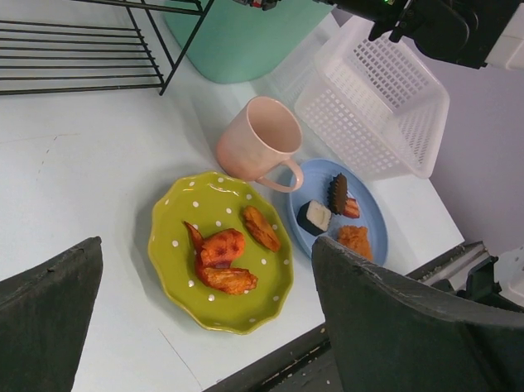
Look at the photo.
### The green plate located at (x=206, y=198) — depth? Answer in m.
0.450

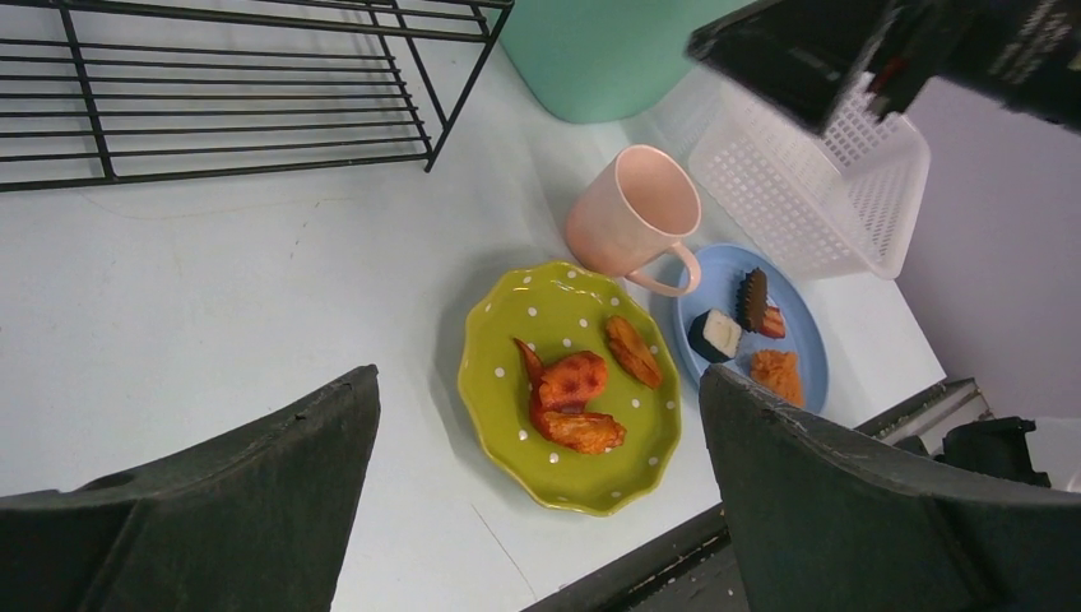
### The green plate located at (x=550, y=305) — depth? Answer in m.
0.447

